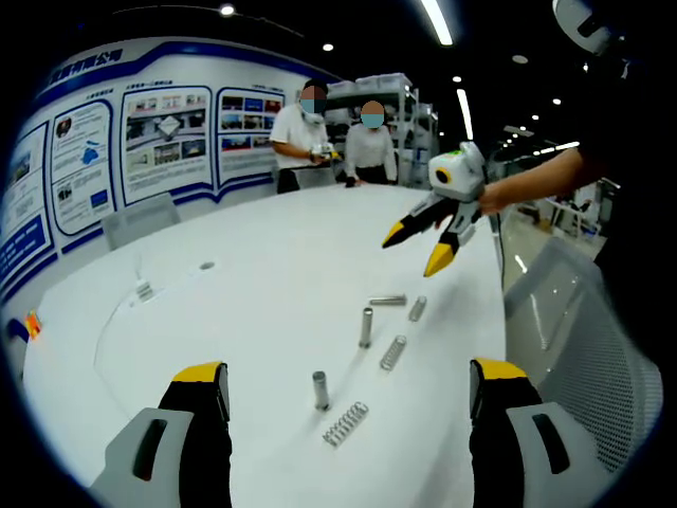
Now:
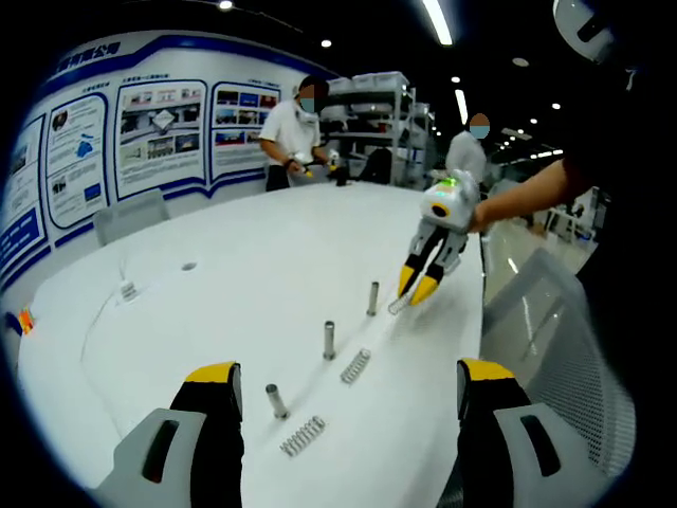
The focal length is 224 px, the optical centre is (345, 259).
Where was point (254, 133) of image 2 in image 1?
[260, 138]
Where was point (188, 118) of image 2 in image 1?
[194, 123]
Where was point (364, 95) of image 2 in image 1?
[367, 98]
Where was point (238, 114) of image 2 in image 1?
[243, 119]
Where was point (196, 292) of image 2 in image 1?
[217, 290]
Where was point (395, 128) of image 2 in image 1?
[400, 129]
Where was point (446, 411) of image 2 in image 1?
hidden
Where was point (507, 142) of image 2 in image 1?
[509, 140]
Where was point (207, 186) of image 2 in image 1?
[215, 191]
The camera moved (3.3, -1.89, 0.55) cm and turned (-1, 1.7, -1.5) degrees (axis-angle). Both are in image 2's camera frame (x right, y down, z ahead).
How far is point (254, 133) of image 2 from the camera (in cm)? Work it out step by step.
In image 1: (260, 138)
Lens distortion: too large to triangulate
Depth by eye ≈ 210.3 cm
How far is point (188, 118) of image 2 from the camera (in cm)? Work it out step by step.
In image 1: (194, 123)
Lens distortion: too large to triangulate
Depth by eye ≈ 138.7 cm
